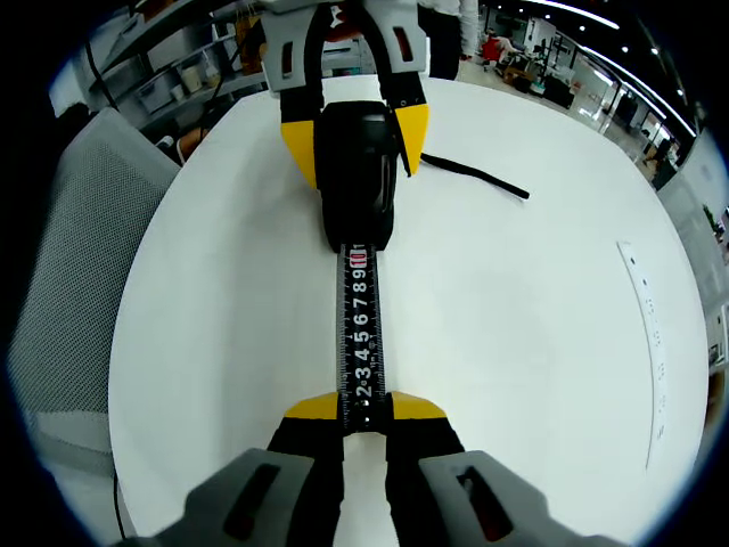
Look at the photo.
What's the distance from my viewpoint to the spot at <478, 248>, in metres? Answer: Approx. 0.164 meters.
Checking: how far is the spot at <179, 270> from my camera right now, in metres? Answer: Approx. 0.165 meters.
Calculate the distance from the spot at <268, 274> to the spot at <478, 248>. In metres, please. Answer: Approx. 0.154 meters.
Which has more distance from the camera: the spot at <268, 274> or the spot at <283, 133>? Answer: The spot at <268, 274>.
